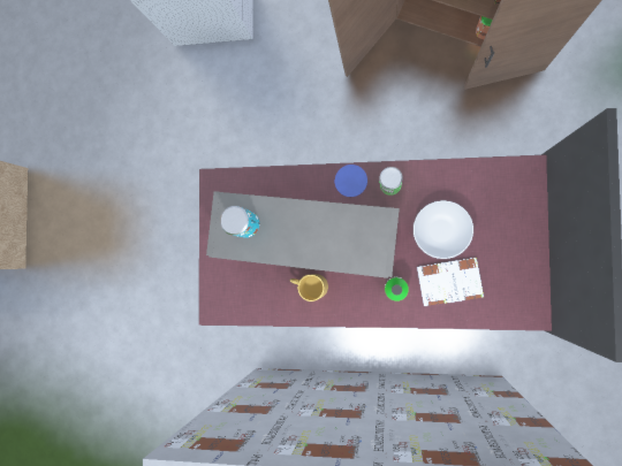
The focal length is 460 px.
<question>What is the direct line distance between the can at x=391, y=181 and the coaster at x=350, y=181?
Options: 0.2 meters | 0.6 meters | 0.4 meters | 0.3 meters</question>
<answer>0.2 meters</answer>
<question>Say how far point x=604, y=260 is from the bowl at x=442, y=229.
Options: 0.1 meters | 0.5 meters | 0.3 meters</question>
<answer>0.5 meters</answer>
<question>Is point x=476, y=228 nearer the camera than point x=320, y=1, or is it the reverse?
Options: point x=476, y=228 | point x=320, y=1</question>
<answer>point x=476, y=228</answer>
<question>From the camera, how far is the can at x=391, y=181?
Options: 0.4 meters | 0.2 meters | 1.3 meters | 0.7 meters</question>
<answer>1.3 meters</answer>
